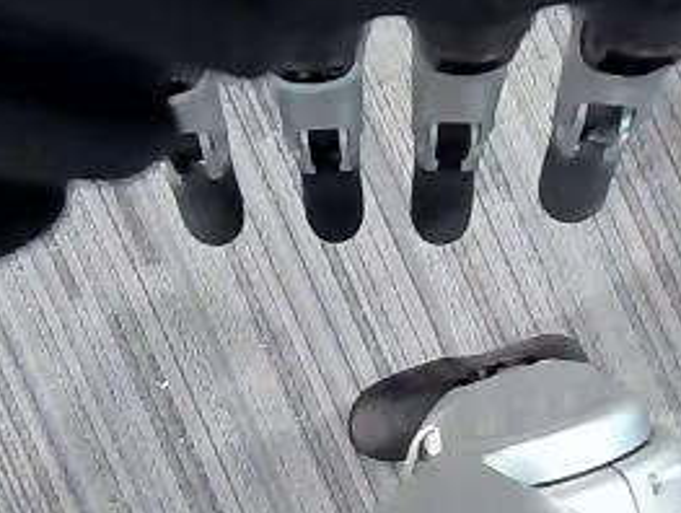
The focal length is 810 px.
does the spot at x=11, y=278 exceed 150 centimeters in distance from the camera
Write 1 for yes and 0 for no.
0
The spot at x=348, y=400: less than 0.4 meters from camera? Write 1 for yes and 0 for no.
0
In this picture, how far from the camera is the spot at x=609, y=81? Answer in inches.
5.5
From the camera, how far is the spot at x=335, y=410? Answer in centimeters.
63.3
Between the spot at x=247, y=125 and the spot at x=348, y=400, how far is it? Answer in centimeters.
22.7
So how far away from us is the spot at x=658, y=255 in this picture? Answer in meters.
0.635
